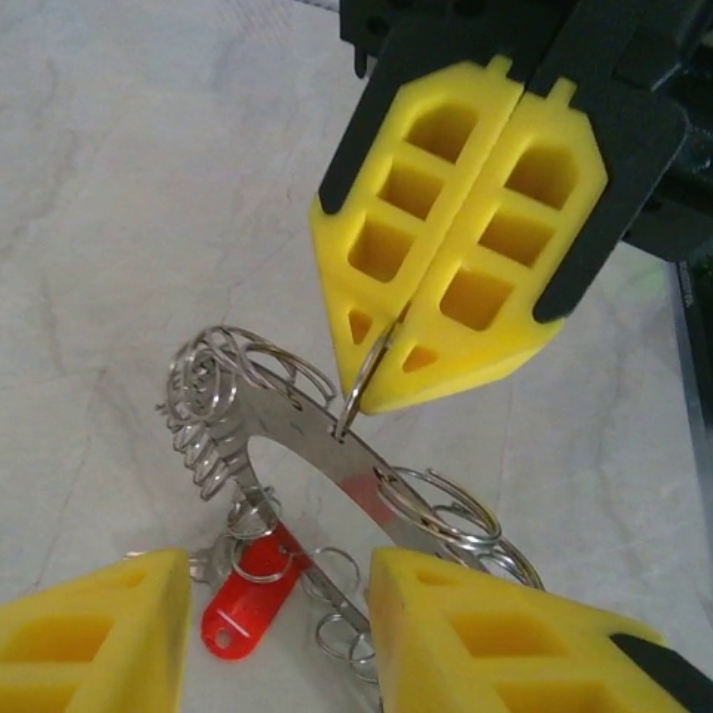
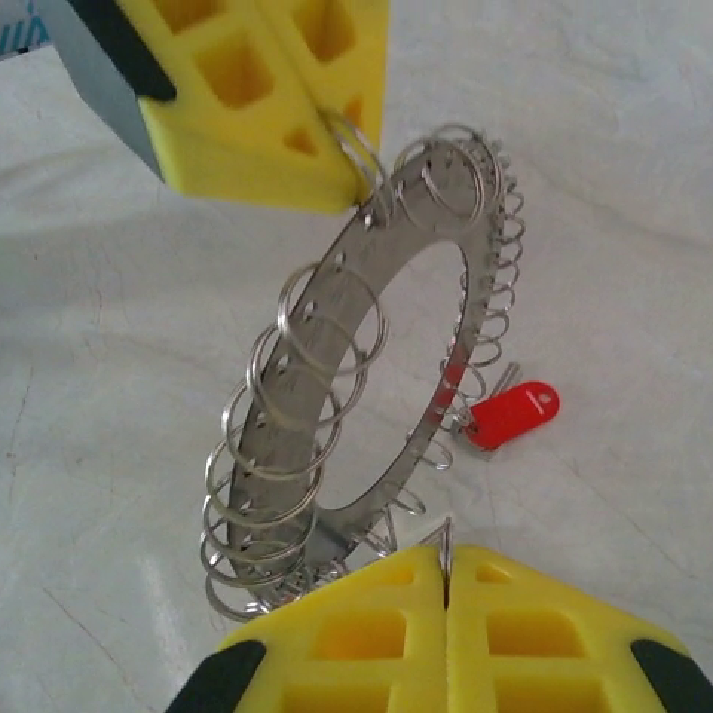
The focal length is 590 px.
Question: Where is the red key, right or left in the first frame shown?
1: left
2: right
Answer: 1

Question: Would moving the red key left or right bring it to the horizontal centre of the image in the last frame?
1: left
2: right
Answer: 1

